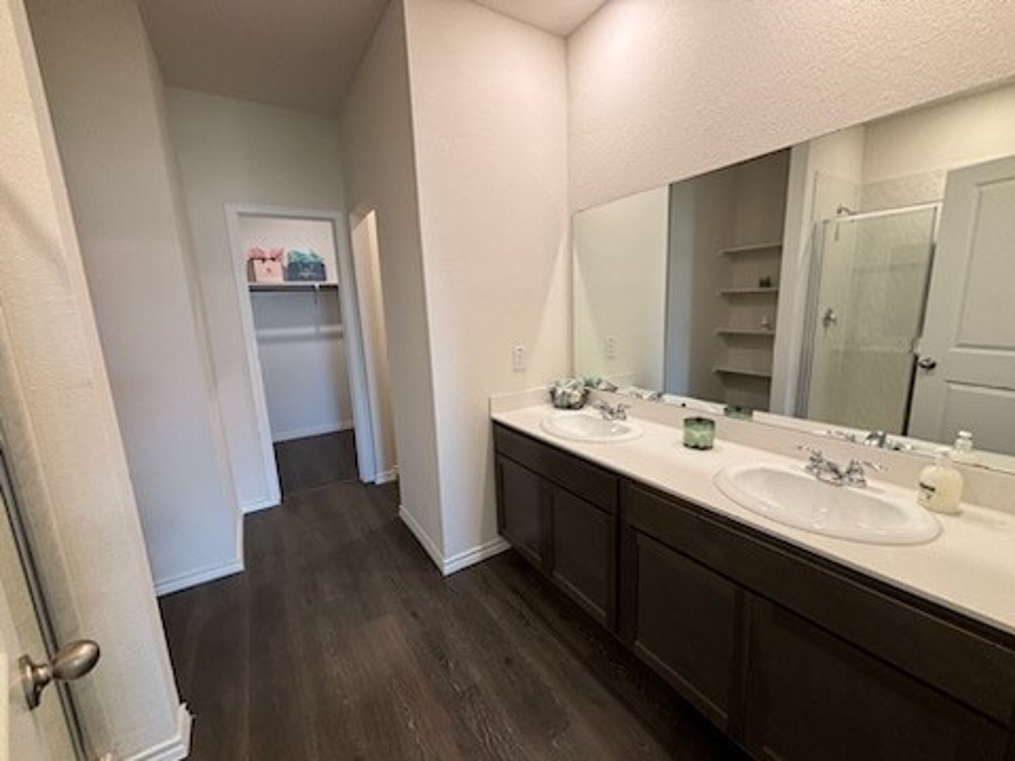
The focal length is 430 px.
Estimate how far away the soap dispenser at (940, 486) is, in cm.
112.4
